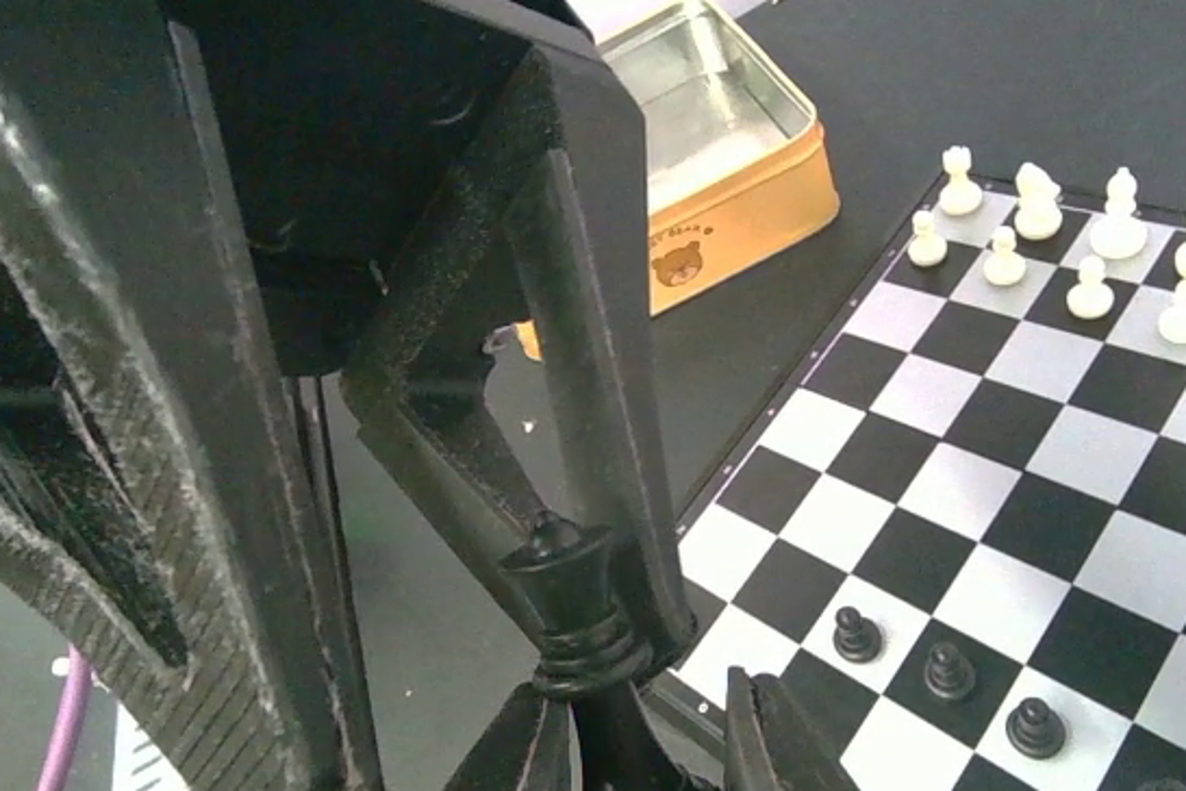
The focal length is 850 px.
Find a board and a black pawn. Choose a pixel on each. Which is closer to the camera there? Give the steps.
Board: pixel (1052, 492), depth ≈ 29.0 cm
Black pawn: pixel (1037, 735), depth ≈ 24.3 cm
Compare the depths: 24.3 < 29.0
Closer: black pawn
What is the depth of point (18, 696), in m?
0.447
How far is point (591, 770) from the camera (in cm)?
7.0
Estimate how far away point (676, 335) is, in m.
0.424
